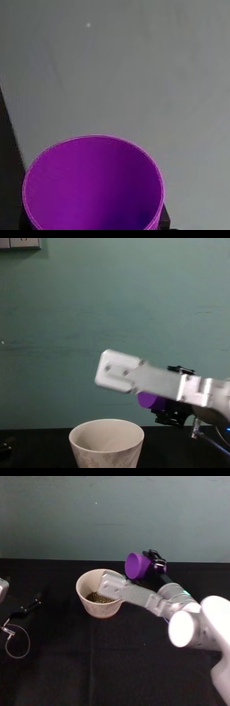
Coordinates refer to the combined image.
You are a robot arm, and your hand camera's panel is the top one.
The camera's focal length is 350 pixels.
> Tell me the distance from the viewpoint to pixel (51, 29).
A) 67 cm
B) 24 cm
C) 40 cm
D) 111 cm
A)
> The cup near (93, 207) or pixel (100, 107): which one is farther away from the camera?
A) the cup near (93, 207)
B) pixel (100, 107)
B)
> Which is the more faraway one, pixel (166, 96) or pixel (3, 146)?
A) pixel (166, 96)
B) pixel (3, 146)
A)
> What is the distance between the camera and pixel (44, 222)?
A) 16 cm
B) 24 cm
A)
> What's the camera's distance to pixel (202, 195)?
A) 69 cm
B) 37 cm
A)
